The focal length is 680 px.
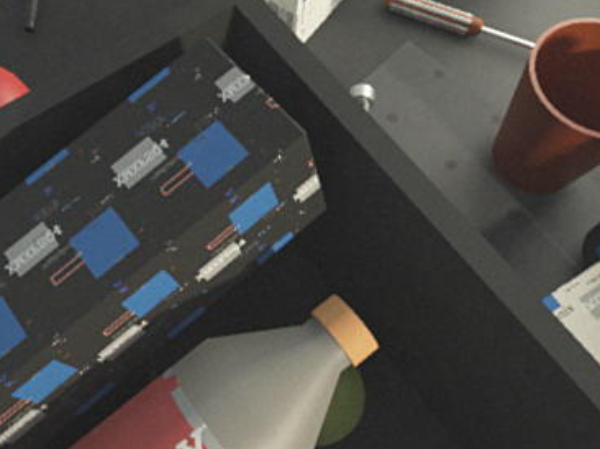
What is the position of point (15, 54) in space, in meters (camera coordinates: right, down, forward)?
(-0.217, -0.130, 0.504)

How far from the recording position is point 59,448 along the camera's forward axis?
38.4cm

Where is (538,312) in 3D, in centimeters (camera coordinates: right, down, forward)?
(9.5, 3.5, 27.9)

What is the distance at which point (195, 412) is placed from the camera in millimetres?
262

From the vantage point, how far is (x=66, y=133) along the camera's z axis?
1.044ft

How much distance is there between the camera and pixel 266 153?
0.262 meters

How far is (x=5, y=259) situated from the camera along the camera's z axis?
0.262 m

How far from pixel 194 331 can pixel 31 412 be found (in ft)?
0.531

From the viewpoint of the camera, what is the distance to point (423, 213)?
292mm

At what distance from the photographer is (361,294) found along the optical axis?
40.9 centimetres

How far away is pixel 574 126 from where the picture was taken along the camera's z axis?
0.401 meters

